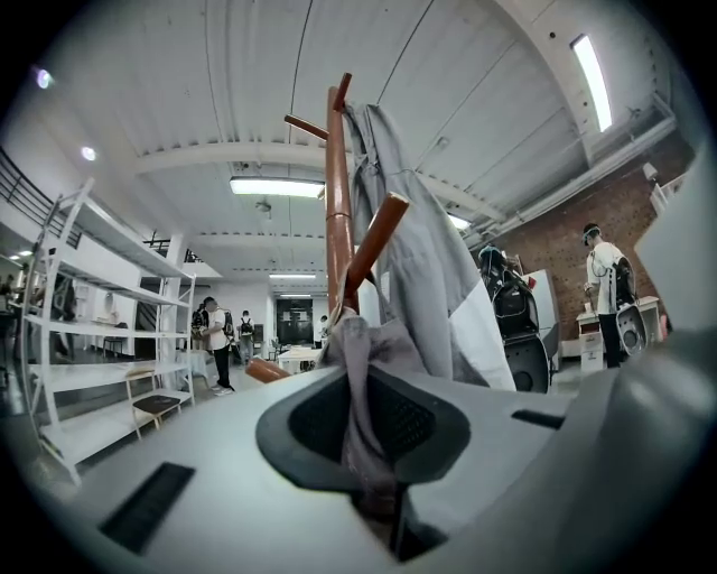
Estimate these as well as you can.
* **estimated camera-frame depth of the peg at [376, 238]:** 13 cm
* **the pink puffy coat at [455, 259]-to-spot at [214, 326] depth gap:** Not in the image
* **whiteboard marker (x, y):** Can't see any whiteboard marker
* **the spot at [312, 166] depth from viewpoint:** 168 cm
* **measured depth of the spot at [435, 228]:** 20 cm
